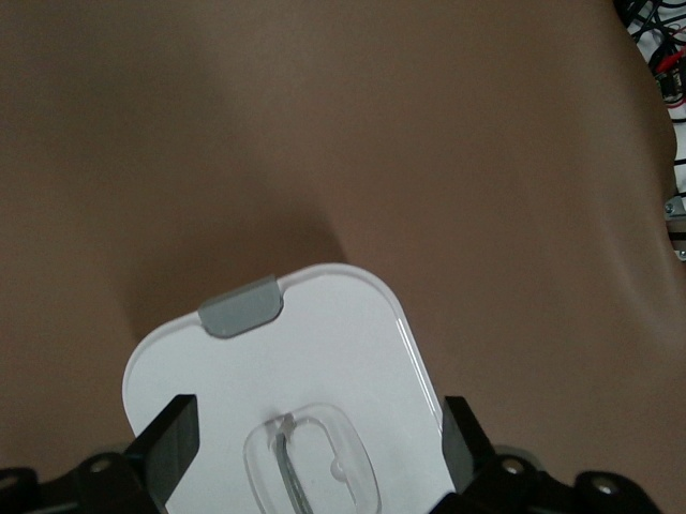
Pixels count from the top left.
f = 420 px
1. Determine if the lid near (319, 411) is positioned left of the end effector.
Yes.
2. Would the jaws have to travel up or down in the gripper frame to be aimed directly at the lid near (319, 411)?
Down.
